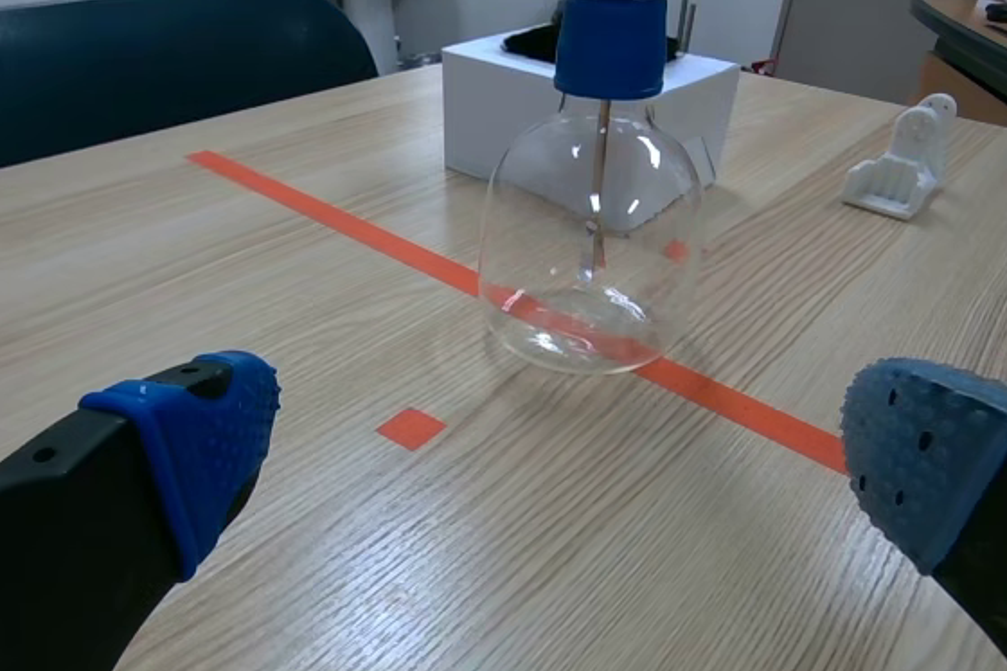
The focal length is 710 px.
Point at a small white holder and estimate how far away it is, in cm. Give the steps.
Location: (896, 164)
Edge pixels: (867, 210), (956, 111)
Span in pixels = √((956 − 867)² + (210 − 111)²) = 133 px
Real span ≈ 8.1 cm
Distance from the camera = focal length × real span ÷ span in pixels = 710 × 8.1 ÷ 133 = 43.2 cm
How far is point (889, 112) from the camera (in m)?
0.66
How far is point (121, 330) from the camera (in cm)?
32.1
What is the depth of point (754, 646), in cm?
20.4
